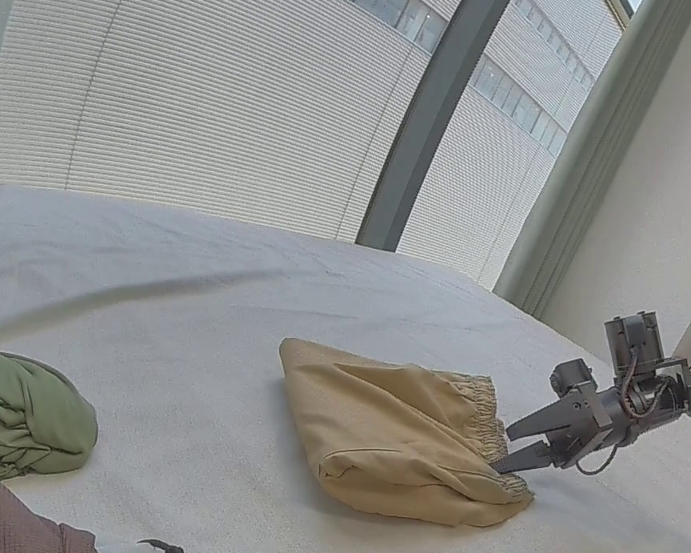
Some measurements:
Does point x=260, y=59 lie farther from the camera than point x=452, y=142? Reply YES or NO.
NO.

How far away does point x=678, y=239 sit from the point where this was shot? Give it in feet.
Approximately 5.5 ft.

which is nearer, point x=342, y=110 or point x=326, y=365
Point x=326, y=365.

need distance point x=678, y=239 to point x=326, y=365
Give it in feet.
Approximately 6.9 ft.

From the camera, how far is point x=688, y=129? Give it in feet.
Approximately 5.6 ft.

please estimate depth for point x=437, y=190
Give it in feet.
Approximately 5.6 ft.

how far is it point x=688, y=129 to point x=437, y=190
Give it in feet.
Approximately 4.7 ft.

